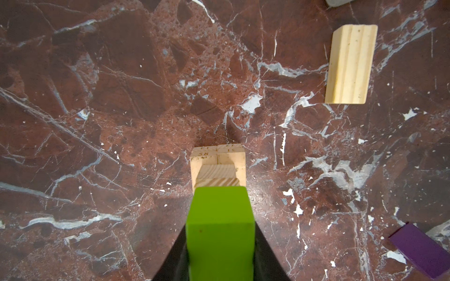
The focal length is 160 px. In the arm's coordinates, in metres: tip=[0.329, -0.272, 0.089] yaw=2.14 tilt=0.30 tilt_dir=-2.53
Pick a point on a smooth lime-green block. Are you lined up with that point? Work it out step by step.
Smooth lime-green block: pixel (221, 219)
Going straight down, the gripper lands at: (222, 231)
Offset right in the image: about 0.000 m
Offset up in the image: about 0.022 m
Image right, in the arm's axes = (cos(yaw), sin(yaw)) = (cos(2.14), sin(2.14)) = (-0.539, 0.842)
Image up, in the arm's axes = (-sin(yaw), cos(yaw)) = (-0.842, -0.539)
Move = offset right * image right + offset up * image up = 0.000 * (-0.539, 0.842) + 0.022 * (-0.842, -0.539) = (-0.019, -0.012) m
Target = tip + move = (0.329, -0.272) + (-0.019, -0.012) = (0.310, -0.284) m
Distance to move = sqrt((-0.019)^2 + (-0.012)^2) = 0.022 m
Lined up (within 0.02 m)? 0.022 >= 0.02, so no
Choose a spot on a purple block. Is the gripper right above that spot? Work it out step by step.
Purple block: pixel (410, 244)
Going straight down, the gripper lands at: (222, 231)
Offset right in the image: about 0.207 m
Offset up in the image: about -0.068 m
Image right, in the arm's axes = (cos(yaw), sin(yaw)) = (cos(2.14), sin(2.14)) = (-0.539, 0.842)
Image up, in the arm's axes = (-sin(yaw), cos(yaw)) = (-0.842, -0.539)
Move = offset right * image right + offset up * image up = 0.207 * (-0.539, 0.842) + (-0.068) * (-0.842, -0.539) = (-0.054, 0.211) m
Target = tip + move = (0.329, -0.272) + (-0.054, 0.211) = (0.275, -0.061) m
Distance to move = sqrt((-0.054)^2 + 0.211^2) = 0.218 m
Lined up (within 0.02 m)? 0.218 >= 0.02, so no
